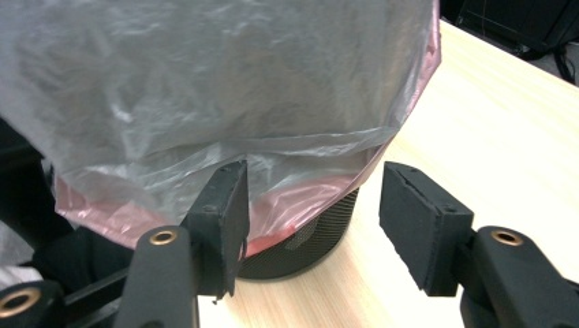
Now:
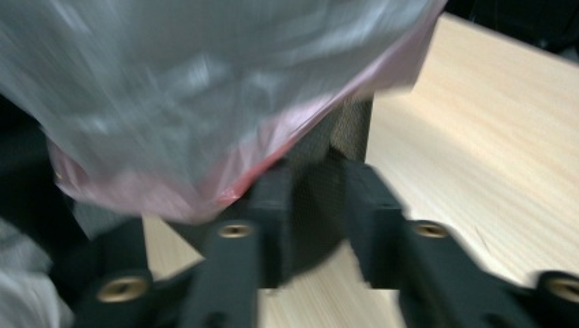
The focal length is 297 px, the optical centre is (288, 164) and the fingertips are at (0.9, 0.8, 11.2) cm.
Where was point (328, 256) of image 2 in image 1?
[324, 256]
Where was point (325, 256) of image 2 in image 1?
[321, 256]
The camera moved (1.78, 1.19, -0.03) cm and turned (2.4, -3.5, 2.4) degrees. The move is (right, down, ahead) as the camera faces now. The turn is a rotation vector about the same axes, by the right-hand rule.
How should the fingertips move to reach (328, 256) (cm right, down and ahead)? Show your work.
In image 1: (324, 256)
Lens distortion: small
Corrected for the turn = (324, 256) rotated by (-2.4, 3.5, -2.4) degrees = (347, 269)
Shift in x = 347 − 328 = 19 px
Pixels from centre = 347 − 288 = 59 px
Depth = (focal length × move right − pixels from centre × move ahead) ÷ shift = (297 × 1.78 − 59 × (-0.03)) ÷ 19 = (528.66 − (-1.77)) ÷ 19 = 530.43 ÷ 19 = 27.9 cm
Right of the camera = (x − centre x) × depth ÷ focal length = (328 − 288) × 27.9 ÷ 297 = 3.8 cm
Down from the camera = (y − centre y) × depth ÷ focal length = (256 − 164) × 27.9 ÷ 297 = 8.6 cm
From the fingertips = (right, down, depth) − fingertips = (3.8, 8.6, 27.9) − (0.9, 0.8, 11.2) = (2.9, 7.8, 16.7) cm
Would the fingertips close on that exact spot? no
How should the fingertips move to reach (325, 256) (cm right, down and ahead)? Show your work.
In image 1: (321, 256)
Lens distortion: small
Corrected for the turn = (321, 256) rotated by (-2.4, 3.5, -2.4) degrees = (344, 269)
Shift in x = 344 − 325 = 19 px
Pixels from centre = 344 − 288 = 56 px
Depth = (focal length × move right − pixels from centre × move ahead) ÷ shift = (297 × 1.78 − 56 × (-0.03)) ÷ 19 = (528.66 − (-1.68)) ÷ 19 = 530.34 ÷ 19 = 27.9 cm
Right of the camera = (x − centre x) × depth ÷ focal length = (325 − 288) × 27.9 ÷ 297 = 3.5 cm
Down from the camera = (y − centre y) × depth ÷ focal length = (256 − 164) × 27.9 ÷ 297 = 8.6 cm
From the fingertips = (right, down, depth) − fingertips = (3.5, 8.6, 27.9) − (0.9, 0.8, 11.2) = (2.6, 7.8, 16.7) cm
Would the fingertips close on that exact spot? no
